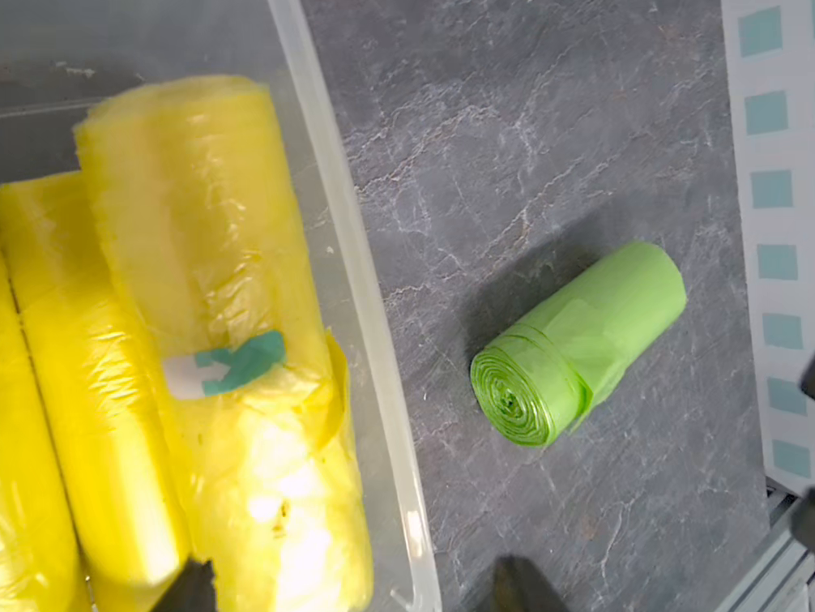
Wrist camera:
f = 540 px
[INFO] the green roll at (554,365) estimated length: 132mm
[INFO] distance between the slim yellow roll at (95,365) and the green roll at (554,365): 194mm
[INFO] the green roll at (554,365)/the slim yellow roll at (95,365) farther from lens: The green roll
